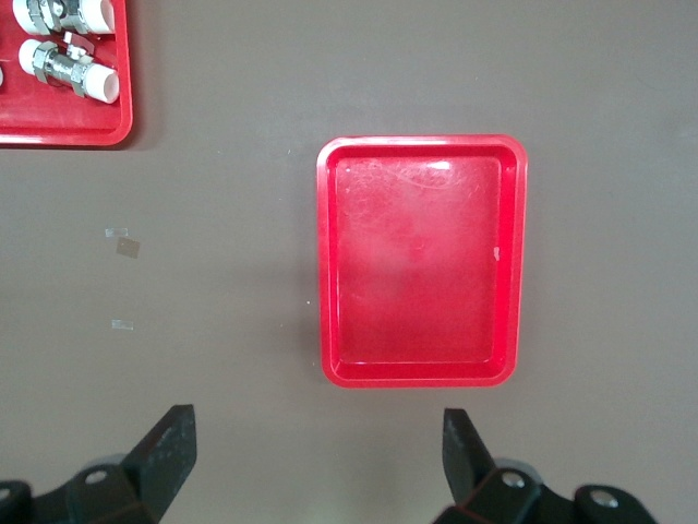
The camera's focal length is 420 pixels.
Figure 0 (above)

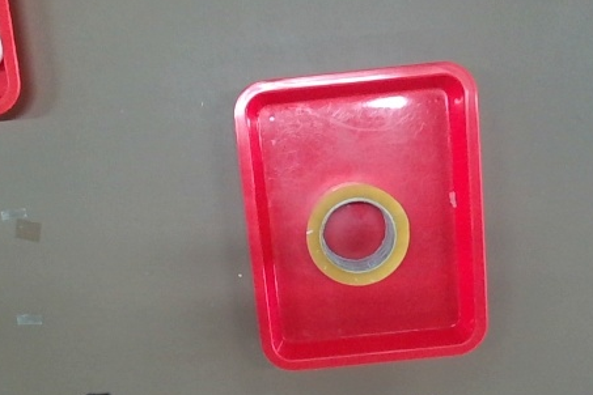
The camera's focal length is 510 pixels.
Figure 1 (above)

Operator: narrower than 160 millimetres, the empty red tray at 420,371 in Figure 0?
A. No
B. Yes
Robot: A.
